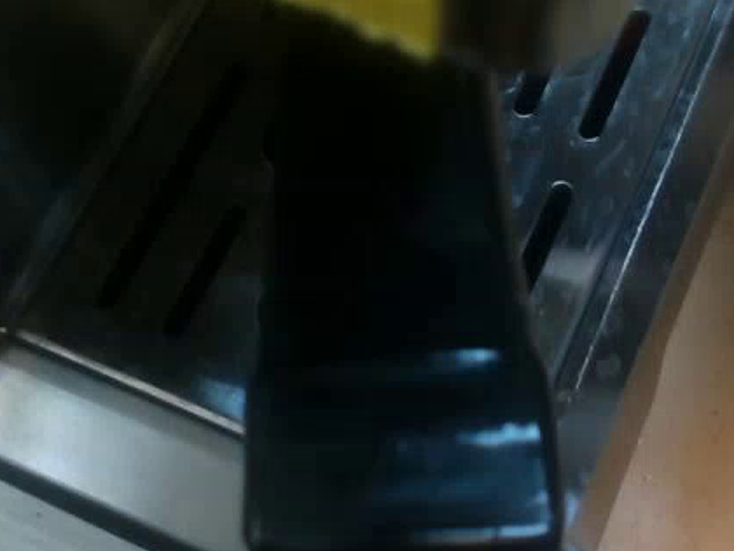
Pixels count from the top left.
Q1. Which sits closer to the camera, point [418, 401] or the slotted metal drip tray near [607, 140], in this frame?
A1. Point [418, 401].

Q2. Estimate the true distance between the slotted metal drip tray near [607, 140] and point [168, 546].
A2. About 12.8 centimeters.

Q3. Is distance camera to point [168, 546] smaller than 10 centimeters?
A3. No.

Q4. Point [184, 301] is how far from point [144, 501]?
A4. About 4.2 centimeters.

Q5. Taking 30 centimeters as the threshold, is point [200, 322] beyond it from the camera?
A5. No.

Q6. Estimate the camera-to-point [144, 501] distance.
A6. About 21.1 centimeters.

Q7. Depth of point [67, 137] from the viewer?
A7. About 22.6 centimeters.

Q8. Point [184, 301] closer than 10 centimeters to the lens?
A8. No.

